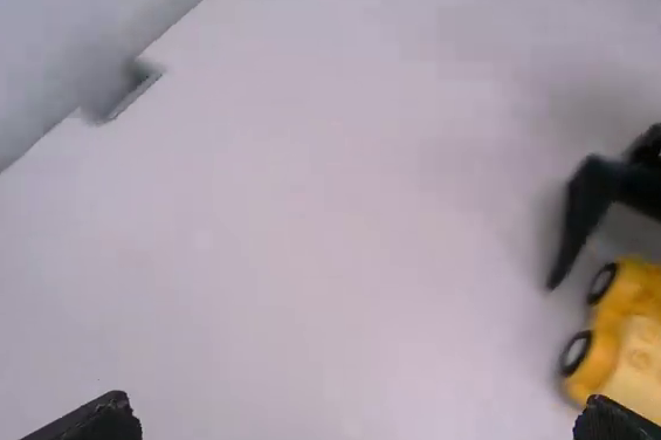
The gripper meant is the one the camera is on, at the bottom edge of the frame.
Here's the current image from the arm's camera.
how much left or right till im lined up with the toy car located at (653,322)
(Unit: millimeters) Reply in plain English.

Seen from the wrist camera, the toy car located at (653,322) is offset from the fingertips by 152 mm to the right.

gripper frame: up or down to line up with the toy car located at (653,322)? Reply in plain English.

In the end effector's frame, the vertical direction toward the toy car located at (653,322) is down.

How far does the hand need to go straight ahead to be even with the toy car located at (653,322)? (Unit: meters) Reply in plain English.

Measured along the approach axis, the fingertips are short of the toy car located at (653,322) by 0.120 m.

